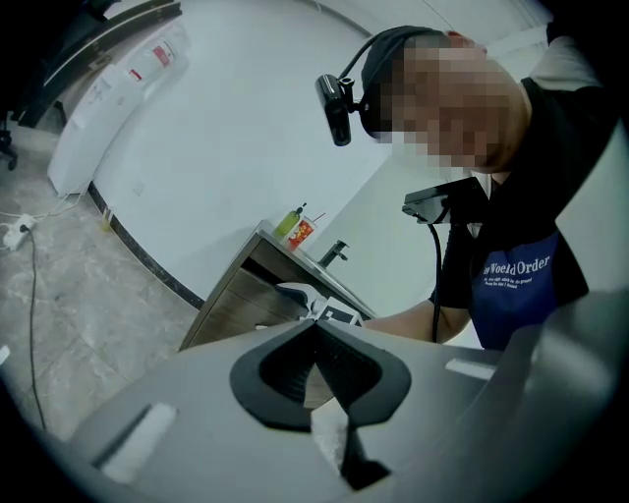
Do you have the wooden cabinet in sight? Answer yes or no. Answer: yes
Locate a faucet and estimate the distance from the camera (centimeters). Answer: (335, 254), 79 cm
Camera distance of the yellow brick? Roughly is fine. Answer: can't see any yellow brick
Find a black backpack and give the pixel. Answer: no black backpack in view
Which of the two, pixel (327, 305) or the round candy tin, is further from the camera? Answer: not visible
